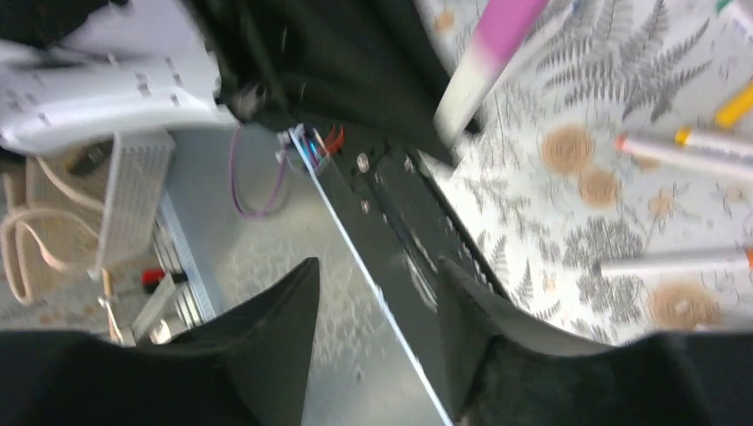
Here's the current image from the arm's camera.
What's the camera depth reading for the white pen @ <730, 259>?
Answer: That's 25.7 centimeters.
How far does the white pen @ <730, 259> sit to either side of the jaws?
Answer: Roughly 23.7 centimeters right.
